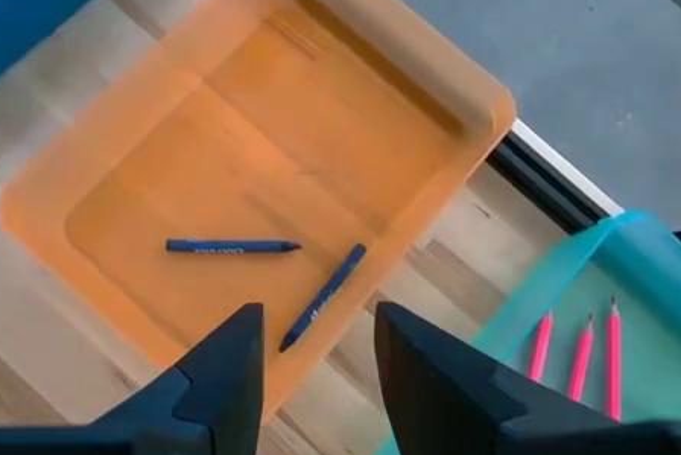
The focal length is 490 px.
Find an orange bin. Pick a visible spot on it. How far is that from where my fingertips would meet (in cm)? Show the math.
Where the fingertips would meet: pixel (327, 321), depth ≈ 10.9 cm
Orange bin: pixel (304, 120), depth ≈ 35.2 cm
Forward = object depth - fingertip depth = 35.2 - 10.9 = 24.3 cm
Right of the fingertips ≈ 0.8 cm
Down from the fingertips ≈ -10.2 cm
Straight-line distance = √(forward² + right² + down²) = √(24.3² + 0.8² + (-10.2)²) = 26.4 cm
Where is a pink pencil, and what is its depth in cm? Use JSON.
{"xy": [584, 344], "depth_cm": 33.9}
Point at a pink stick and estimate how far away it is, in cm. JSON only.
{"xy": [614, 314], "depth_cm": 34.4}
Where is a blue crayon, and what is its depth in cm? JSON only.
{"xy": [348, 265], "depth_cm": 33.5}
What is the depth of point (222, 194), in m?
0.338
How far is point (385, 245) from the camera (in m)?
0.336
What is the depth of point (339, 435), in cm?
32.0
